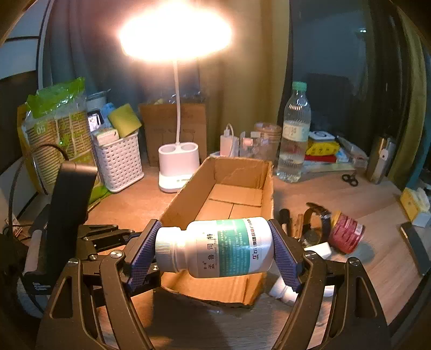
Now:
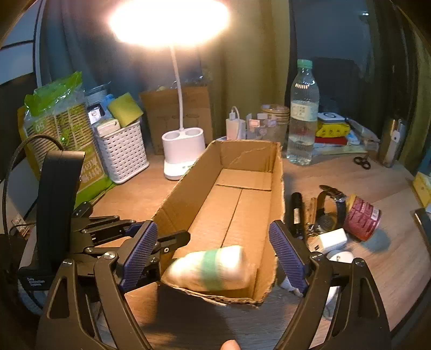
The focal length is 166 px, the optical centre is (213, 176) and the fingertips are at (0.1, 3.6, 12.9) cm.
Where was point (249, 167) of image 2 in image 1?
[241, 183]
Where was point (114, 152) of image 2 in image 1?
[111, 161]
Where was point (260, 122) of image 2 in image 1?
[253, 140]
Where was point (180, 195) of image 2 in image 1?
[176, 208]
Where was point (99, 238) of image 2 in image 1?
[99, 246]
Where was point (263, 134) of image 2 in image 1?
[256, 152]
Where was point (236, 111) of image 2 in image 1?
[230, 128]
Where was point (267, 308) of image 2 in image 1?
[256, 314]
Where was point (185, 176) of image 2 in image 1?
[182, 190]
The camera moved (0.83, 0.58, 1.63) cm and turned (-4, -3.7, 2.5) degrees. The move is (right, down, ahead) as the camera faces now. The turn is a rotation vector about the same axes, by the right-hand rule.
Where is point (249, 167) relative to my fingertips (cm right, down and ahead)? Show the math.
In image 1: (241, 183)
Lens distortion: small
Without the rotation = (241, 183) rotated by (4, 3.7, -2.5) degrees = (252, 170)
Shift in x = 252 - 249 = 3 px, too small to triangulate
Depth by eye ~ 32.5 cm
Right of the camera ~ 7.2 cm
Down from the camera ~ -1.7 cm
Offset = (right, down, depth) - fingertips = (7.2, -1.7, 32.5) - (0.1, 3.6, 12.9) = (7.1, -5.3, 19.6) cm
If I closed now, would that point be between the fingertips? no
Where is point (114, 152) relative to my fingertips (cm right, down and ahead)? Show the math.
In image 1: (111, 161)
Lens distortion: significant, but it mostly cancels in the depth
Without the rotation = (111, 161) rotated by (4, 3.7, -2.5) degrees = (124, 154)
Shift in x = 124 - 114 = 10 px
Pixels from centre = 124 - 213 = -89 px
Depth = (focal length * move right - pixels from centre * move ahead) / shift = (166 * 0.83 - (-89) * 1.63) / 10 = (137.78 - (-145.07)) / 10 = 282.85 / 10 = 28.3 cm
Right of the camera ~ -19.4 cm
Down from the camera ~ -4.7 cm
Offset = (right, down, depth) - fingertips = (-19.4, -4.7, 28.3) - (0.1, 3.6, 12.9) = (-19.5, -8.3, 15.4) cm
If I closed now, would that point be between the fingertips? no
